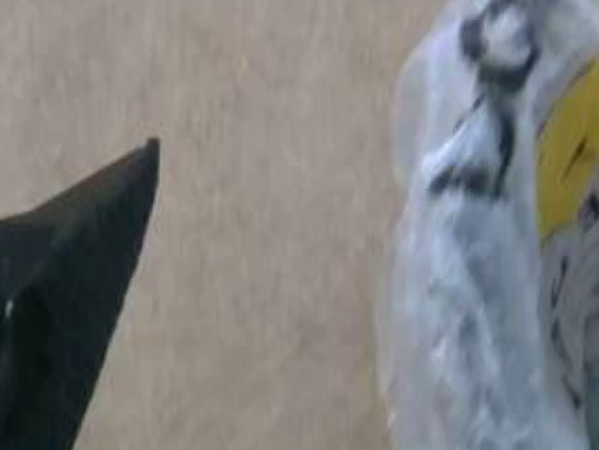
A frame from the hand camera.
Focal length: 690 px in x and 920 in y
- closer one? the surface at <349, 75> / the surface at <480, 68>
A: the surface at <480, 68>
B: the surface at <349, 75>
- A
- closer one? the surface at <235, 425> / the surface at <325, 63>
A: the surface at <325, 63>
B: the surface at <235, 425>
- B
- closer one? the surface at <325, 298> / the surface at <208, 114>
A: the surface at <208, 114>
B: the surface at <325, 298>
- B
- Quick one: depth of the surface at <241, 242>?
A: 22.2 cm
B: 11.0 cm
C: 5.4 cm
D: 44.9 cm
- D
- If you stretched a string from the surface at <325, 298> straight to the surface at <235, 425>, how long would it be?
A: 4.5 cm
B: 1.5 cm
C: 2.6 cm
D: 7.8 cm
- D
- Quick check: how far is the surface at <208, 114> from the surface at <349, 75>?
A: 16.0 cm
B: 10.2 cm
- B
